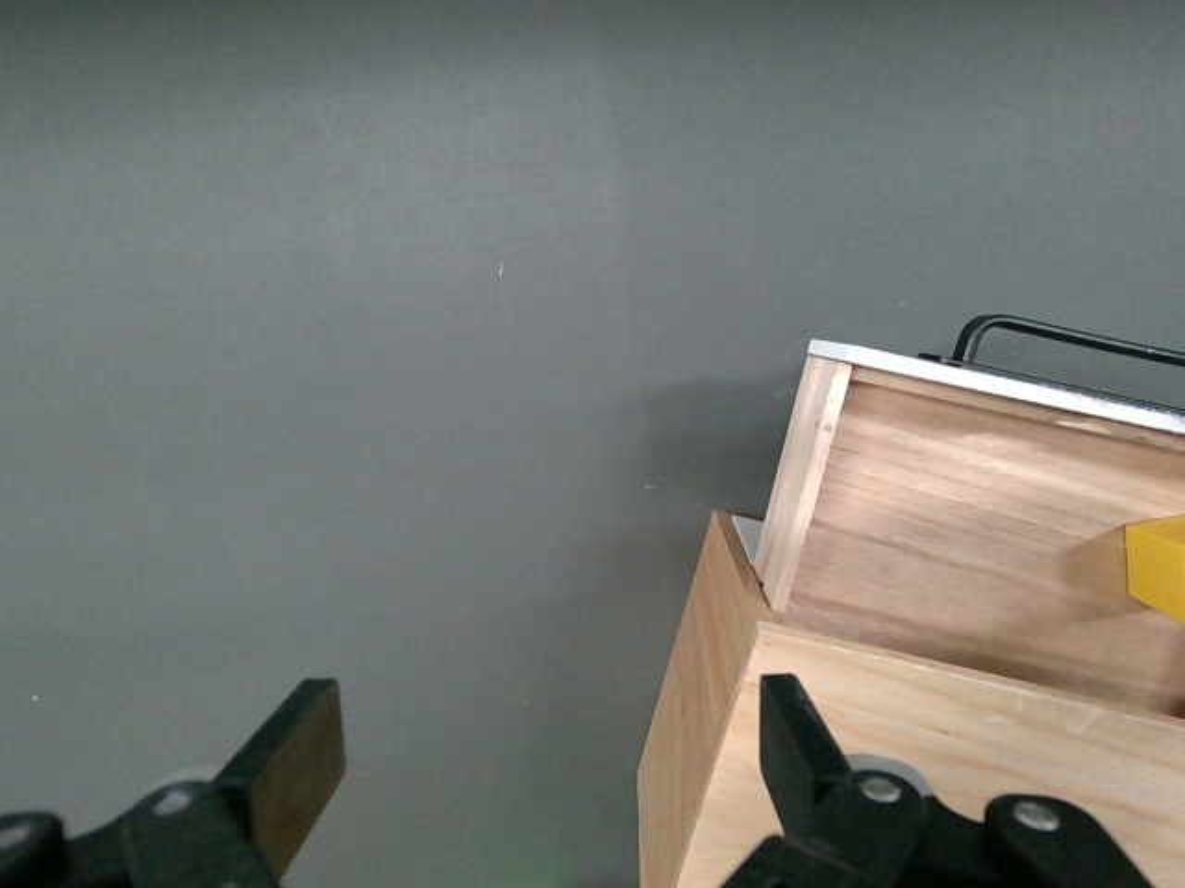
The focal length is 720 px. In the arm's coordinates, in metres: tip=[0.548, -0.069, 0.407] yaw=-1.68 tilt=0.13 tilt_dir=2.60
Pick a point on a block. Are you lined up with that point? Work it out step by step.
Block: pixel (1154, 541)
Where the gripper would land: (613, 424)
Offset right in the picture: about 0.324 m
Offset up in the picture: about -0.050 m
Picture right, in the arm's axes = (cos(yaw), sin(yaw)) = (cos(-1.68), sin(-1.68)) = (-0.109, -0.994)
Picture up, in the arm's axes = (-sin(yaw), cos(yaw)) = (0.994, -0.109)
Move = offset right * picture right + offset up * picture up = 0.324 * (-0.109, -0.994) + (-0.050) * (0.994, -0.109) = (-0.085, -0.317) m
Target = tip + move = (0.548, -0.069) + (-0.085, -0.317) = (0.463, -0.386) m
Length of the move = sqrt((-0.085)^2 + (-0.317)^2) = 0.328 m
Lined up (within 0.02 m)? 0.328 >= 0.02, so no
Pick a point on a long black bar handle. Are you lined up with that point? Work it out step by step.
Long black bar handle: pixel (1034, 328)
Where the gripper would land: (613, 424)
Offset right in the picture: about 0.241 m
Offset up in the picture: about 0.076 m
Picture right, in the arm's axes = (cos(yaw), sin(yaw)) = (cos(-1.68), sin(-1.68)) = (-0.109, -0.994)
Picture up, in the arm's axes = (-sin(yaw), cos(yaw)) = (0.994, -0.109)
Move = offset right * picture right + offset up * picture up = 0.241 * (-0.109, -0.994) + 0.076 * (0.994, -0.109) = (0.049, -0.248) m
Target = tip + move = (0.548, -0.069) + (0.049, -0.248) = (0.597, -0.317) m
Length of the move = sqrt(0.049^2 + (-0.248)^2) = 0.253 m
Lined up (within 0.02 m)? 0.253 >= 0.02, so no
